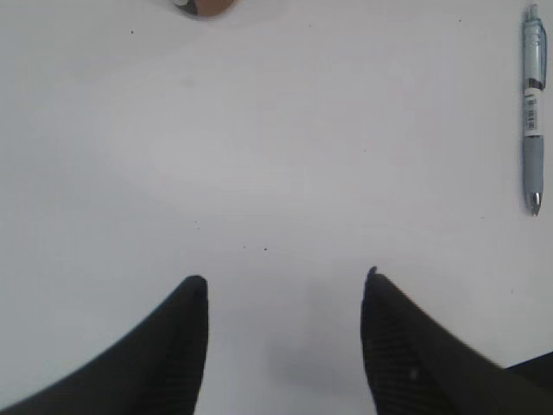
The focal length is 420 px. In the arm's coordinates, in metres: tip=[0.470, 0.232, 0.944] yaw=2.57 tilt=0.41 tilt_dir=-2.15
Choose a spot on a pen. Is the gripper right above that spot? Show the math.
Pen: pixel (534, 32)
Where the gripper would land: (279, 247)
Error right in the image ≈ 0.179 m
Error up in the image ≈ 0.154 m
Image right, in the arm's axes = (cos(yaw), sin(yaw)) = (cos(2.57), sin(2.57)) = (-0.841, 0.541)
Image up, in the arm's axes = (-sin(yaw), cos(yaw)) = (-0.541, -0.841)
Move = error right · image right + error up · image up = 0.179 · (-0.841, 0.541) + 0.154 · (-0.541, -0.841) = (-0.234, -0.033) m
Target = tip + move = (0.470, 0.232) + (-0.234, -0.033) = (0.236, 0.199) m
Length of the move = √((-0.234)² + (-0.033)²) = 0.236 m
Lined up (within 0.02 m)? 0.236 ≥ 0.02, so no
